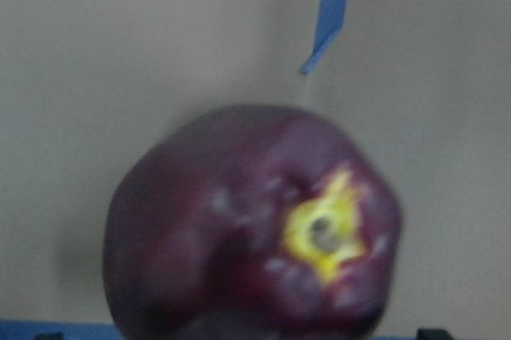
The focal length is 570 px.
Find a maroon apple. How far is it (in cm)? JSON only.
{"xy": [253, 226], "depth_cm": 14.4}
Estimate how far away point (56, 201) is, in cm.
19.0
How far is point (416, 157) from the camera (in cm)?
21.6
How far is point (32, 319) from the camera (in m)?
0.192
